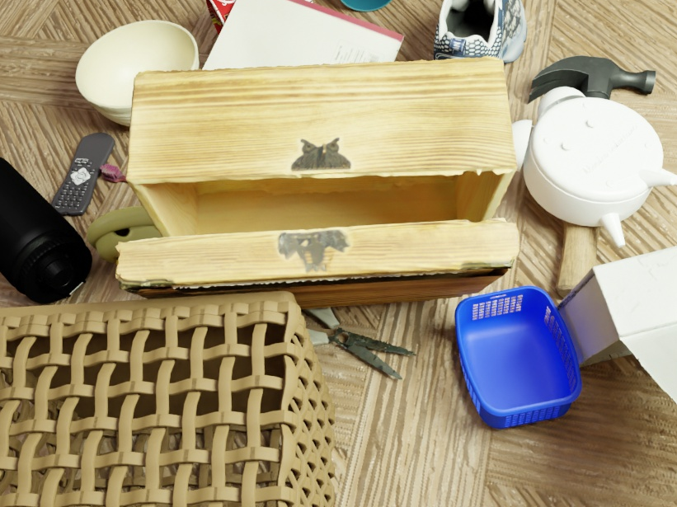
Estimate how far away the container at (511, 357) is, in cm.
67.6
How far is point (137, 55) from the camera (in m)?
0.901
